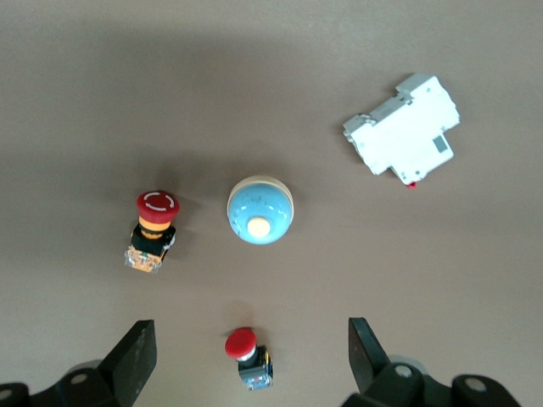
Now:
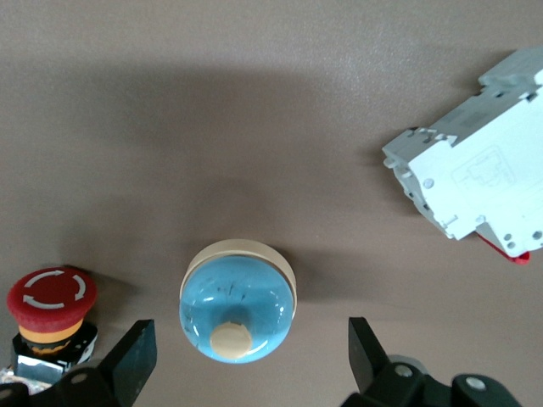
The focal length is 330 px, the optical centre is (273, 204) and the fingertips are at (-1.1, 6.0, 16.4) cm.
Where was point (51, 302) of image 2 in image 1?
[159, 207]
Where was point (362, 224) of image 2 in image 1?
[331, 168]
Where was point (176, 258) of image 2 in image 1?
[223, 187]
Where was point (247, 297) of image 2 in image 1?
[267, 204]
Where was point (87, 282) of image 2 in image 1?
[173, 200]
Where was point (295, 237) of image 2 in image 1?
[293, 175]
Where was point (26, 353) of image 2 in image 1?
[142, 237]
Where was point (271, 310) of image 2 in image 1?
[280, 212]
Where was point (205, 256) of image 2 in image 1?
[243, 184]
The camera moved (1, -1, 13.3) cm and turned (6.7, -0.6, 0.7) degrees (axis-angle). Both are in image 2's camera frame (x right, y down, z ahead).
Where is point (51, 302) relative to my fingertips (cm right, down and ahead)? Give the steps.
Match in image 1: (159, 207)
Lens distortion: small
Without the rotation = (159, 207) rotated by (-6.7, 0.6, -0.7) degrees = (162, 247)
Shift in x = 162 - 51 = 111 px
Pixels from centre = 162 - 273 = -111 px
Depth = (focal length * move right - pixels from centre * move ahead) / shift = (330 * 1 - (-111) * 13.3) / 111 = (330 - (-1476.3)) / 111 = 1806.3 / 111 = 16.3 cm
Right of the camera = (x - centre x) * depth / focal length = (51 - 273) * 16.3 / 330 = -11.0 cm
Down from the camera = (y - centre y) * depth / focal length = (302 - 204) * 16.3 / 330 = 4.8 cm
From the fingertips = (right, down, depth) - fingertips = (-11.0, 4.8, 16.3) - (-1.1, 6.0, 16.4) = (-9.9, -1.2, -0.1) cm
Would closing now pinch that exact spot? no
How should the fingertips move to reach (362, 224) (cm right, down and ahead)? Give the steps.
Match in image 1: (331, 168)
Lens distortion: small
Without the rotation = (331, 168) rotated by (-6.7, 0.6, -0.7) degrees = (334, 206)
Shift in x = 334 - 362 = -28 px
Pixels from centre = 334 - 273 = 61 px
Depth = (focal length * move right - pixels from centre * move ahead) / shift = (330 * 1 - 61 * 13.3) / (-28) = (330 - 811.3) / (-28) = -481.3 / (-28) = 17.2 cm
Right of the camera = (x - centre x) * depth / focal length = (362 - 273) * 17.2 / 330 = 4.6 cm
Down from the camera = (y - centre y) * depth / focal length = (224 - 204) * 17.2 / 330 = 1.0 cm
From the fingertips = (right, down, depth) - fingertips = (4.6, 1.0, 17.2) - (-1.1, 6.0, 16.4) = (5.7, -5.0, 0.8) cm
Would closing now pinch that exact spot? no
